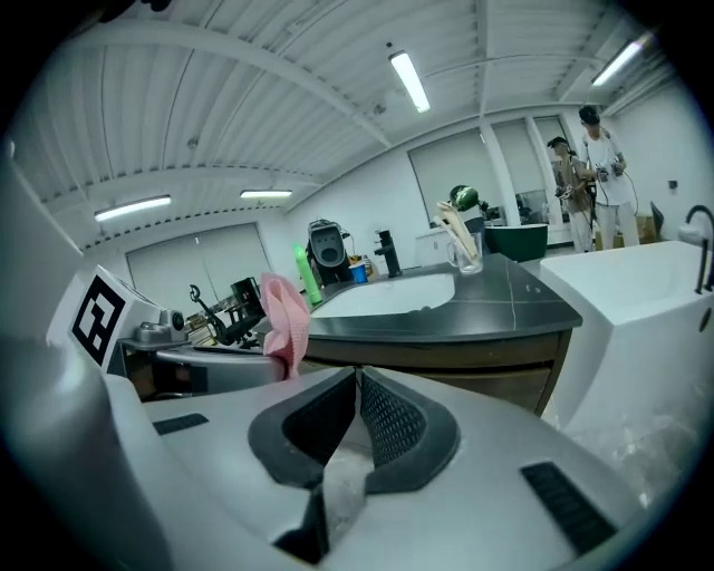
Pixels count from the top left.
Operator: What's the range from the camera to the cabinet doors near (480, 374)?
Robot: 21.9 centimetres
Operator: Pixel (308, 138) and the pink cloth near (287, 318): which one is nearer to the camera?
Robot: the pink cloth near (287, 318)
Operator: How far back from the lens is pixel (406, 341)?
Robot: 25.5 centimetres
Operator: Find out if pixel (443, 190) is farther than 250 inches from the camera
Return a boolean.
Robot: false
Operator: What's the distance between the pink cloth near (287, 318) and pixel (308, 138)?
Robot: 337.8 centimetres
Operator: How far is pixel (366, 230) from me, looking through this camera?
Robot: 394.2 centimetres
